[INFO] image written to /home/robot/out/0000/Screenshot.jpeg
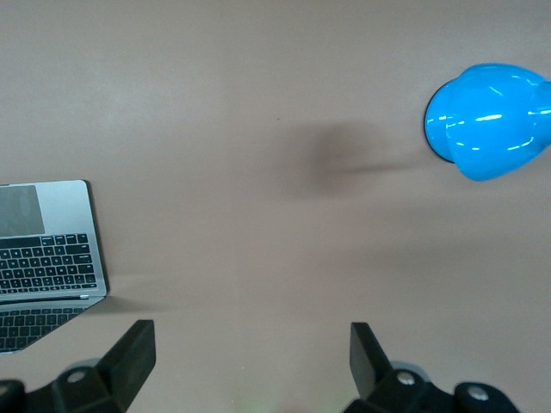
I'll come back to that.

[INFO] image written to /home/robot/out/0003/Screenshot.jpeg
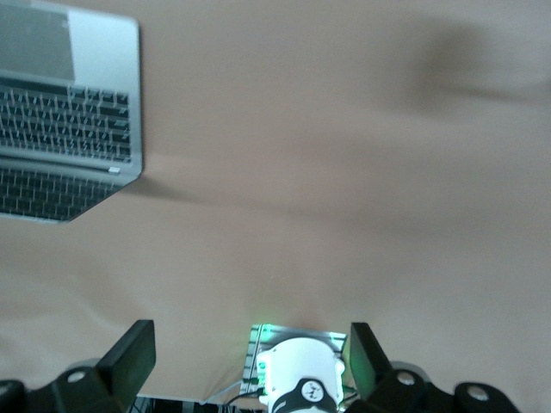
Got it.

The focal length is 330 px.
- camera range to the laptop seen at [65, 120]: 18.5 inches
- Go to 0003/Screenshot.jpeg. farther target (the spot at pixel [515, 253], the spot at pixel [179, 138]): The spot at pixel [515, 253]
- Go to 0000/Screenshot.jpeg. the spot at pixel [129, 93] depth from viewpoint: 20.9 inches
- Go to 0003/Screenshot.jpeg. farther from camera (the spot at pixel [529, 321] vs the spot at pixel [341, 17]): The spot at pixel [529, 321]
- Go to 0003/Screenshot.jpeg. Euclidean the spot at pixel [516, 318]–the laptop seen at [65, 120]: 34.7 inches
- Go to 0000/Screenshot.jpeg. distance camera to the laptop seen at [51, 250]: 22.5 inches
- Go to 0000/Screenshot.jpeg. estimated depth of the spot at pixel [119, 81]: 20.8 inches
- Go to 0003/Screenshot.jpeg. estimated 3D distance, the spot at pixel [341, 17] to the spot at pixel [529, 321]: 27.0 inches
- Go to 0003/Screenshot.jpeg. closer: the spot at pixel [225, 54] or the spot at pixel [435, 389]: The spot at pixel [435, 389]
